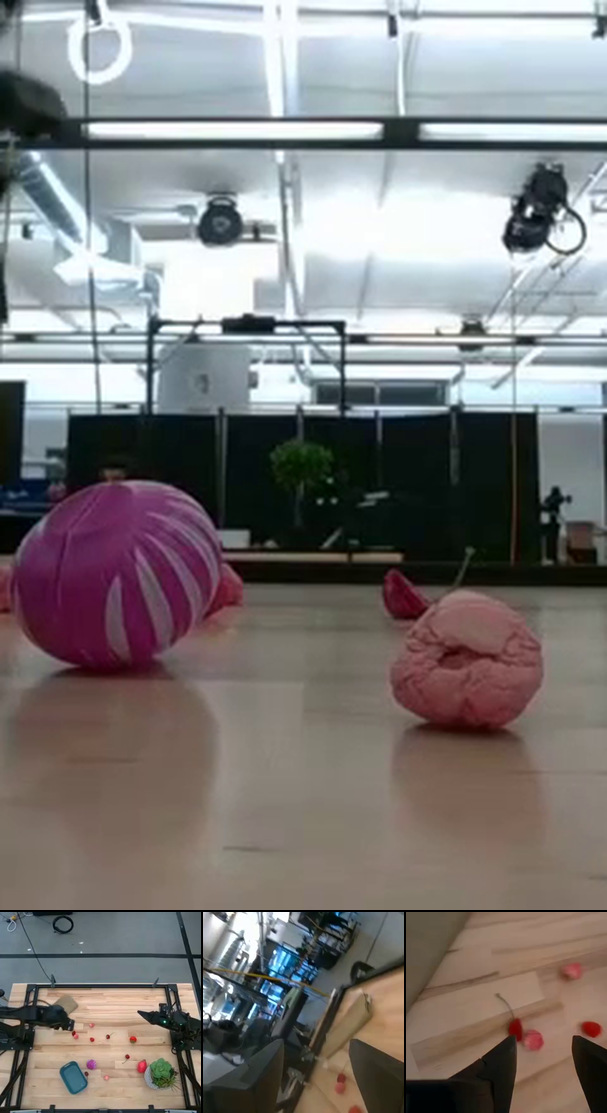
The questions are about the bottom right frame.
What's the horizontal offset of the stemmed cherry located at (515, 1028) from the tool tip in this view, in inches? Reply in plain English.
The left/right gap between the gripper fingers and the stemmed cherry located at (515, 1028) measures 1.1 in to the left.

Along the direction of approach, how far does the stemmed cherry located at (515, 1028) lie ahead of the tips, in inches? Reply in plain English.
The axial distance from the jaws to the stemmed cherry located at (515, 1028) is 4.8 in.

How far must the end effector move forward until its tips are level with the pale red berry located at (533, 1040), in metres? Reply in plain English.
Looking down the gripper's axis, the fingertips are behind the pale red berry located at (533, 1040) by 0.116 m.

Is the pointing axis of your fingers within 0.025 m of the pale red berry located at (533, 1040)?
no

